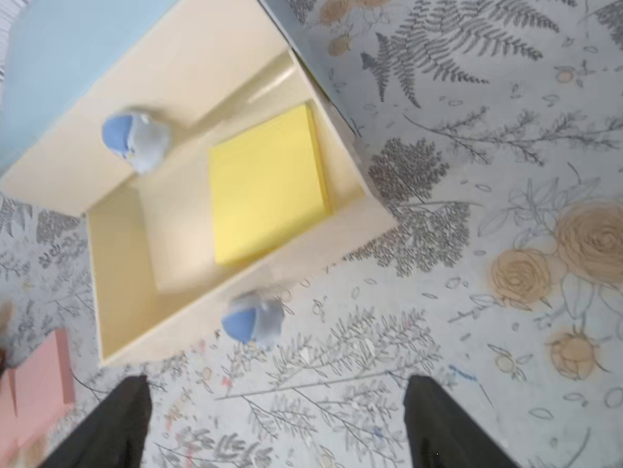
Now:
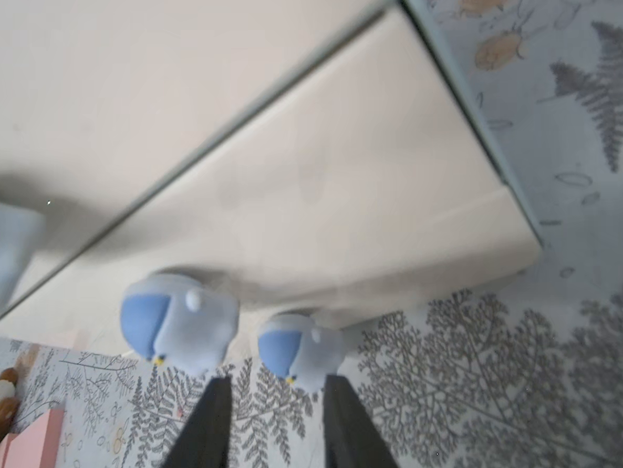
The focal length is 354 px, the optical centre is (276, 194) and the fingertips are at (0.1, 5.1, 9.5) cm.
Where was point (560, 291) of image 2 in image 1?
[365, 154]
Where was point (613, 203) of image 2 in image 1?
[382, 115]
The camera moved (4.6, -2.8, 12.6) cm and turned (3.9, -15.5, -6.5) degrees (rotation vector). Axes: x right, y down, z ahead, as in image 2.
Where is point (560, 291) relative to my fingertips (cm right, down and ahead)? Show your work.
Match in image 1: (365, 154)
Lens distortion: small, but non-square pixels can throw off triangulation
Depth ~ 11.1 cm
Right of the camera = (x - centre x) * depth / focal length = (560 - 276) * 11.1 / 354 = 8.9 cm
Down from the camera = (y - centre y) * depth / focal length = (291 - 194) * 11.1 / 354 = 3.0 cm
Offset = (right, down, depth) - fingertips = (8.9, 3.0, 11.1) - (0.1, 5.1, 9.5) = (8.8, -2.1, 1.6) cm
Between the fingers? no
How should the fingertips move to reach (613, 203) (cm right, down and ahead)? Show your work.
Match in image 1: (382, 115)
Lens distortion: small
Without the rotation = (382, 115) rotated by (-3.9, 15.5, 6.5) degrees = (505, 151)
Parallax in x = 505 - 613 = -108 px
Pixels from centre = 505 - 276 = 229 px
Depth = (focal length * move right - pixels from centre * move ahead) / parallax = (354 * 4.6 - 229 * 12.6) / (-108) = (1628.4 - 2885.4) / (-108) = -1257 / (-108) = 11.6 cm
Right of the camera = (x - centre x) * depth / focal length = (613 - 276) * 11.6 / 354 = 11.0 cm
Down from the camera = (y - centre y) * depth / focal length = (203 - 194) * 11.6 / 354 = 0.3 cm
Offset = (right, down, depth) - fingertips = (11.0, 0.3, 11.6) - (0.1, 5.1, 9.5) = (10.9, -4.8, 2.1) cm
Between the fingers? no
